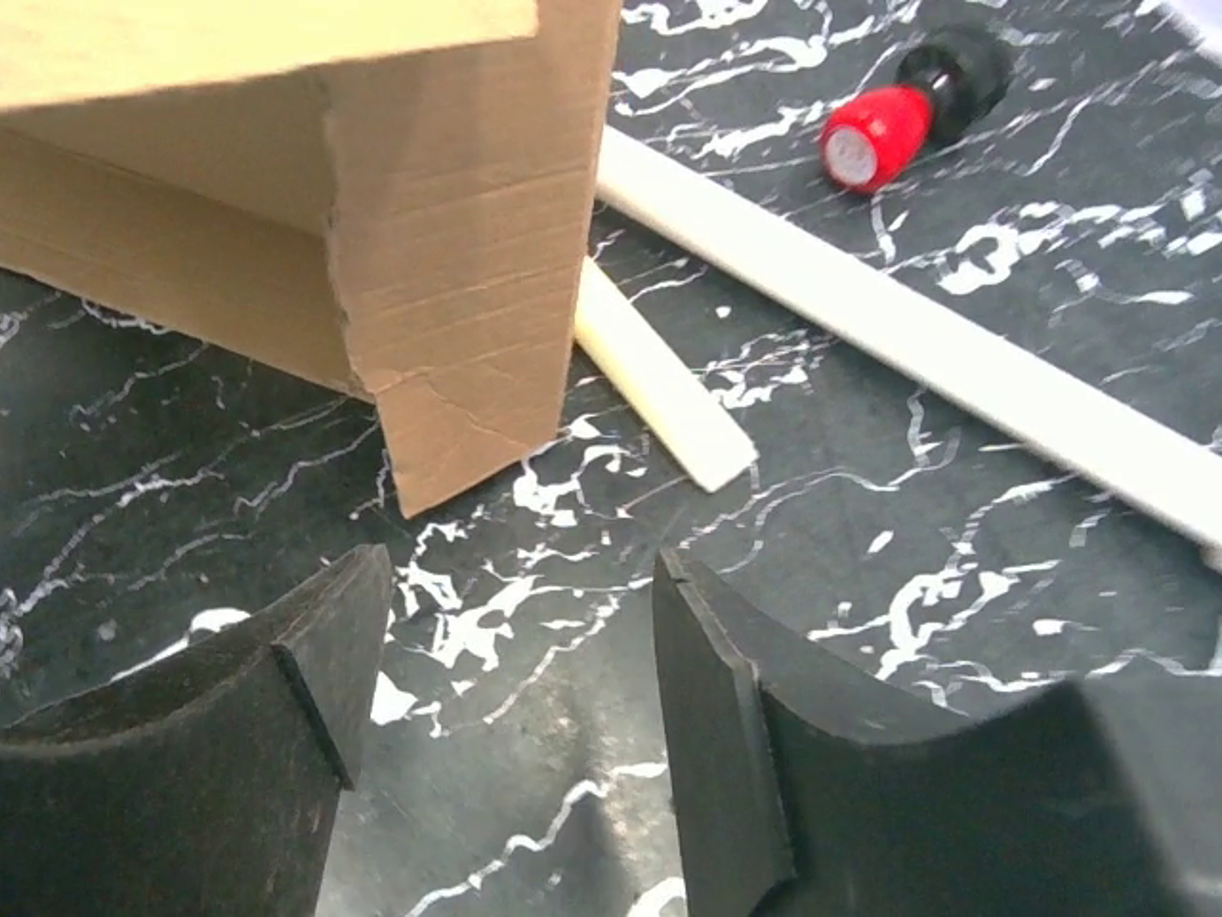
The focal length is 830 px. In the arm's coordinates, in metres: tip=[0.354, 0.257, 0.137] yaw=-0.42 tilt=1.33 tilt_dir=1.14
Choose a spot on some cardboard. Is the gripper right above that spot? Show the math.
Cardboard: at (346, 253)
Going straight down, the gripper lands at: (517, 696)
Offset right in the picture ~ -0.034 m
Offset up in the picture ~ 0.062 m
Picture right, in the arm's axes = (cos(yaw), sin(yaw)) = (cos(-0.42), sin(-0.42)) = (0.913, -0.408)
Picture up, in the arm's axes = (-sin(yaw), cos(yaw)) = (0.408, 0.913)
Move = offset right * picture right + offset up * picture up = -0.034 * (0.913, -0.408) + 0.062 * (0.408, 0.913) = (-0.006, 0.070) m
New position = tip + move = (0.354, 0.257) + (-0.006, 0.070) = (0.348, 0.327) m
Distance to move = sqrt((-0.006)**2 + 0.070**2) = 0.070 m
Lined up (within 0.02 m)? 0.070 >= 0.02, so no
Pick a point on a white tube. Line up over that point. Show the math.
White tube: at (690, 421)
Going straight down, the gripper lands at: (517, 696)
Offset right in the picture ~ 0.058 m
Offset up in the picture ~ 0.088 m
Picture right, in the arm's axes = (cos(yaw), sin(yaw)) = (cos(-0.42), sin(-0.42)) = (0.913, -0.408)
Picture up, in the arm's axes = (-sin(yaw), cos(yaw)) = (0.408, 0.913)
Move = offset right * picture right + offset up * picture up = 0.058 * (0.913, -0.408) + 0.088 * (0.408, 0.913) = (0.089, 0.057) m
New position = tip + move = (0.354, 0.257) + (0.089, 0.057) = (0.443, 0.314) m
Distance to move = sqrt(0.089**2 + 0.057**2) = 0.106 m
Lined up before moving (within 0.02 m)? 0.106 >= 0.02, so no
